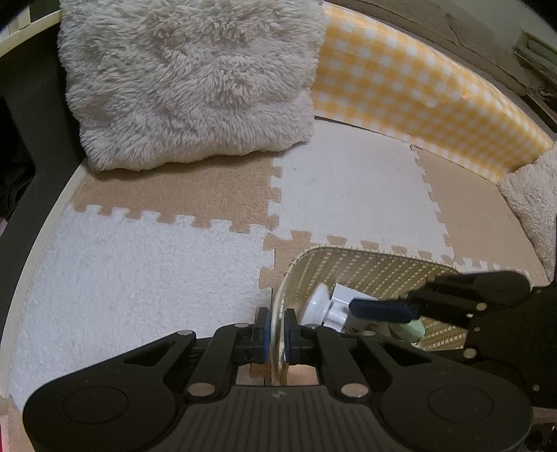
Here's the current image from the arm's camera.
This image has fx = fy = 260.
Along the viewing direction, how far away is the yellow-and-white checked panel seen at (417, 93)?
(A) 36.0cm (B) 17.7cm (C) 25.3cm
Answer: (A)
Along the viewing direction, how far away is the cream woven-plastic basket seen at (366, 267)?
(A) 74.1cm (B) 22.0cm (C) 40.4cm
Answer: (B)
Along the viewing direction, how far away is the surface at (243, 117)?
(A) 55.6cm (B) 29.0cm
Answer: (B)
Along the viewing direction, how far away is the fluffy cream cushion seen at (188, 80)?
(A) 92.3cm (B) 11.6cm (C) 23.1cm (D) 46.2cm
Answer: (C)
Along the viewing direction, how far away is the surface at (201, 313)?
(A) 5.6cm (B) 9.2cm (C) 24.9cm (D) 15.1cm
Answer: (C)
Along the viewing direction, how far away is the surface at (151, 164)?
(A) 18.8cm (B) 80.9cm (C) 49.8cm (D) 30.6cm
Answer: (D)
